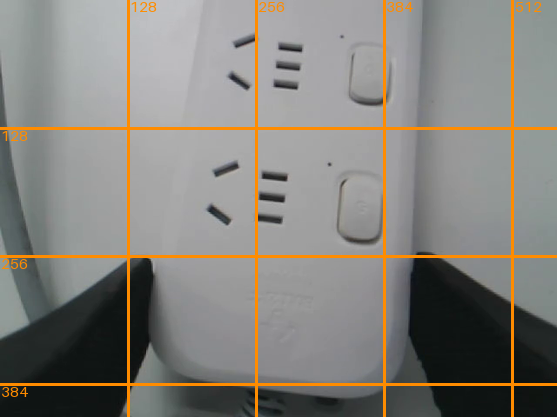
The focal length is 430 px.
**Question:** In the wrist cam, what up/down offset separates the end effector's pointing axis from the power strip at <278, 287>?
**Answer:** 0.8 centimeters up.

